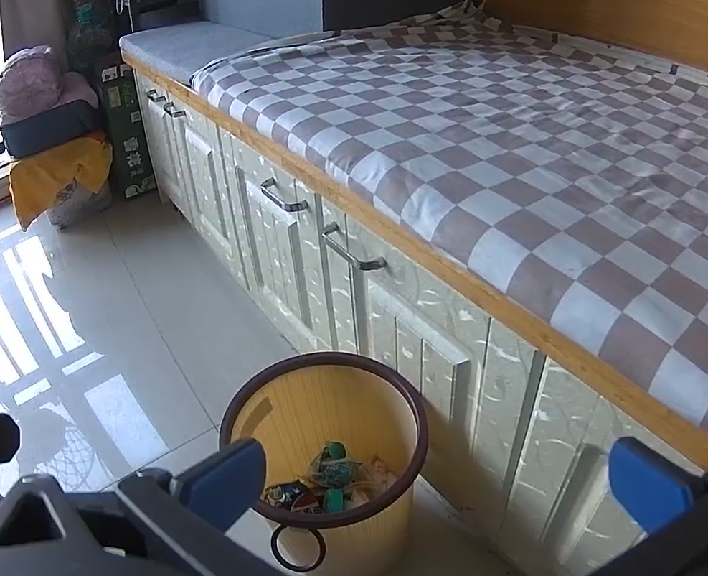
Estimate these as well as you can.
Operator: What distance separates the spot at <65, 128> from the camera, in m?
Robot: around 1.399m
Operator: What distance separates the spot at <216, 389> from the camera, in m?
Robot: around 1.013m
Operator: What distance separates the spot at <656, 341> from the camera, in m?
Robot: around 0.284m
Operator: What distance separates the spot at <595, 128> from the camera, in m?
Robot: around 0.548m
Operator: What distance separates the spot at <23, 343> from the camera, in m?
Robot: around 1.169m
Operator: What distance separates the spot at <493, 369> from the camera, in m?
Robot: around 0.487m
